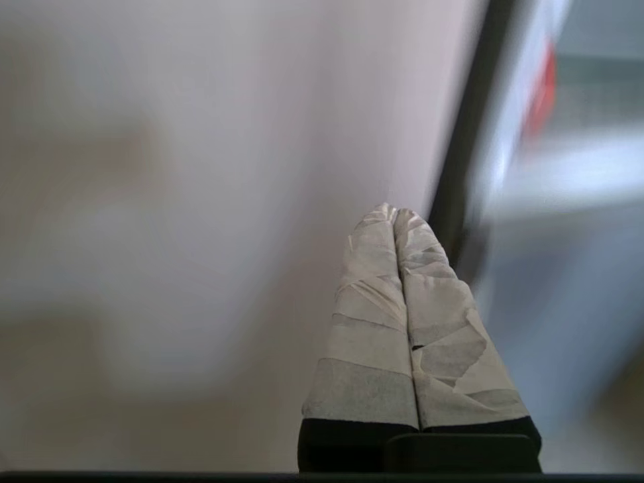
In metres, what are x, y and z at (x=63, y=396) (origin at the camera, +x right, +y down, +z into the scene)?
(-0.253, 0.153, 0.447)

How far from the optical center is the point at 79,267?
37.6cm

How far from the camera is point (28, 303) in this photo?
379 millimetres

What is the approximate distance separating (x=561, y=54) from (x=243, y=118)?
305mm

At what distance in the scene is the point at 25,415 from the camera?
44.4 centimetres

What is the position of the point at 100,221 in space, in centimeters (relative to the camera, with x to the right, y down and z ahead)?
(-17.5, -1.6, 36.0)

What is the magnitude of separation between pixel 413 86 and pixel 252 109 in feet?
0.471

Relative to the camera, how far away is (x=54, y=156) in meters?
0.321

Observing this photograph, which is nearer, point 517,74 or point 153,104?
point 153,104

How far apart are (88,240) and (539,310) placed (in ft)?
1.751

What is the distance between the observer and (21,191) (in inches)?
12.90

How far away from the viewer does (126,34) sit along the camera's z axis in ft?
0.966

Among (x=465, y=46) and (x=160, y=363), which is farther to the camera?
(x=160, y=363)

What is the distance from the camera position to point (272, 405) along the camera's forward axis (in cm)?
58.2

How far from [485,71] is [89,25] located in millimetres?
326

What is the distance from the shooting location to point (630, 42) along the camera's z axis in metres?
0.427

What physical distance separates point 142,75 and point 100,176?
0.083 meters

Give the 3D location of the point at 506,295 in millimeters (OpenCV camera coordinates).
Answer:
(223, 65, 520)

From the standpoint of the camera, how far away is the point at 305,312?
0.505 metres

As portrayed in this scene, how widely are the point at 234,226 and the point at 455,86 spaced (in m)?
0.239

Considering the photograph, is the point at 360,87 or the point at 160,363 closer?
the point at 360,87
